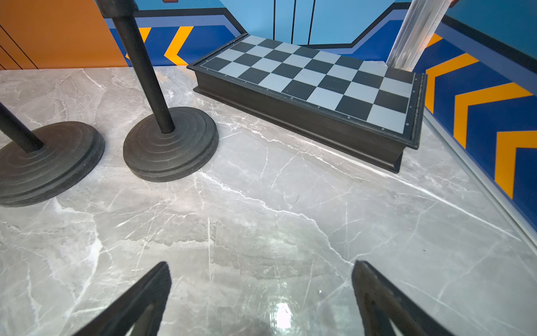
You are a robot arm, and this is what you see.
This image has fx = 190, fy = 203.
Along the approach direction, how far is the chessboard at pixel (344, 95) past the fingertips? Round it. Roughly 19 centimetres.
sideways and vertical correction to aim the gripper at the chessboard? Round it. 10 centimetres right; 5 centimetres up.
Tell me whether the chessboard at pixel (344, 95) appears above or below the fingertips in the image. Above.
